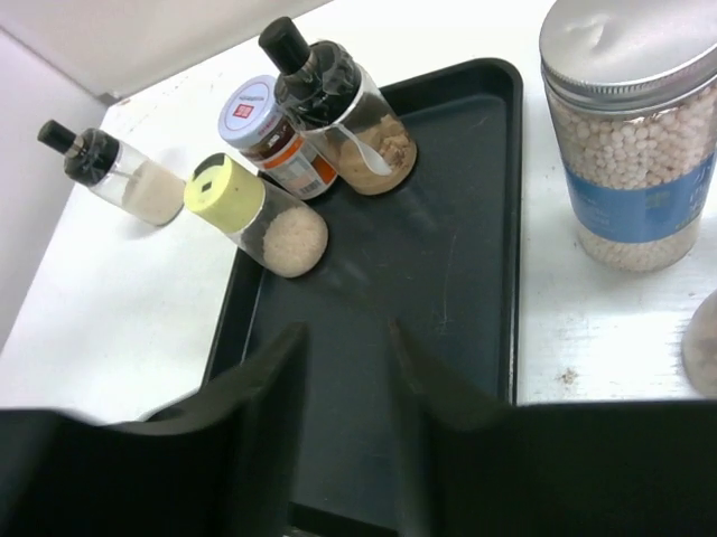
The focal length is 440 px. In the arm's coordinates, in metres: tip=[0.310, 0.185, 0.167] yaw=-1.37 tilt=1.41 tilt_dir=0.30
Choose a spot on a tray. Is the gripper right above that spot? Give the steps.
Tray: pixel (421, 254)
Going straight down, the gripper lands at: (480, 407)
Error right in the image ≈ -0.025 m
Error up in the image ≈ 0.110 m
Image right, in the arm's axes = (cos(yaw), sin(yaw)) = (cos(-1.37), sin(-1.37)) = (0.199, -0.980)
Image up, in the arm's axes = (-sin(yaw), cos(yaw)) = (0.980, 0.199)
Move = error right * image right + error up * image up = -0.025 * (0.199, -0.980) + 0.110 * (0.980, 0.199) = (0.103, 0.046) m
Target = tip + move = (0.310, 0.185) + (0.103, 0.046) = (0.413, 0.231) m
Distance to move = sqrt(0.103^2 + 0.046^2) = 0.113 m
Lined up (within 0.02 m)? 0.113 >= 0.02, so no
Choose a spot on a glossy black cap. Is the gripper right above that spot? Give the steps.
Glossy black cap: pixel (282, 41)
Going straight down, the gripper lands at: (480, 407)
Error right in the image ≈ -0.047 m
Error up in the image ≈ 0.196 m
Image right, in the arm's axes = (cos(yaw), sin(yaw)) = (cos(-1.37), sin(-1.37)) = (0.199, -0.980)
Image up, in the arm's axes = (-sin(yaw), cos(yaw)) = (0.980, 0.199)
Move = error right * image right + error up * image up = -0.047 * (0.199, -0.980) + 0.196 * (0.980, 0.199) = (0.183, 0.085) m
Target = tip + move = (0.310, 0.185) + (0.183, 0.085) = (0.493, 0.270) m
Distance to move = sqrt(0.183^2 + 0.085^2) = 0.202 m
Lined up (within 0.02 m)? 0.202 >= 0.02, so no
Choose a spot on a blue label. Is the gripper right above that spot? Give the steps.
Blue label: pixel (643, 215)
Going straight down, the gripper lands at: (480, 407)
Error right in the image ≈ 0.103 m
Error up in the image ≈ 0.057 m
Image right, in the arm's axes = (cos(yaw), sin(yaw)) = (cos(-1.37), sin(-1.37)) = (0.199, -0.980)
Image up, in the arm's axes = (-sin(yaw), cos(yaw)) = (0.980, 0.199)
Move = error right * image right + error up * image up = 0.103 * (0.199, -0.980) + 0.057 * (0.980, 0.199) = (0.076, -0.090) m
Target = tip + move = (0.310, 0.185) + (0.076, -0.090) = (0.386, 0.095) m
Distance to move = sqrt(0.076^2 + (-0.090)^2) = 0.118 m
Lined up (within 0.02 m)? 0.118 >= 0.02, so no
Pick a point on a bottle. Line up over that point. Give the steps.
Bottle: pixel (105, 165)
Going straight down, the gripper lands at: (480, 407)
Error right in the image ≈ -0.310 m
Error up in the image ≈ 0.254 m
Image right, in the arm's axes = (cos(yaw), sin(yaw)) = (cos(-1.37), sin(-1.37)) = (0.199, -0.980)
Image up, in the arm's axes = (-sin(yaw), cos(yaw)) = (0.980, 0.199)
Move = error right * image right + error up * image up = -0.310 * (0.199, -0.980) + 0.254 * (0.980, 0.199) = (0.187, 0.354) m
Target = tip + move = (0.310, 0.185) + (0.187, 0.354) = (0.497, 0.539) m
Distance to move = sqrt(0.187^2 + 0.354^2) = 0.400 m
Lined up before the move (within 0.02 m)? 0.400 >= 0.02, so no
